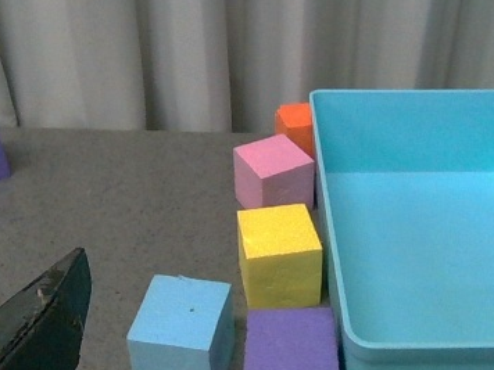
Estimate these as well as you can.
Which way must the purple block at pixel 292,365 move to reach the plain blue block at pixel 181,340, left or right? left
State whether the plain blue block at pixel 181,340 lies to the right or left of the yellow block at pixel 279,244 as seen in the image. left
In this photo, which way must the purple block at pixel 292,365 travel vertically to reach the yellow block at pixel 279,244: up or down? up
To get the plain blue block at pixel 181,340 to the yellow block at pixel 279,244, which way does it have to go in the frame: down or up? up
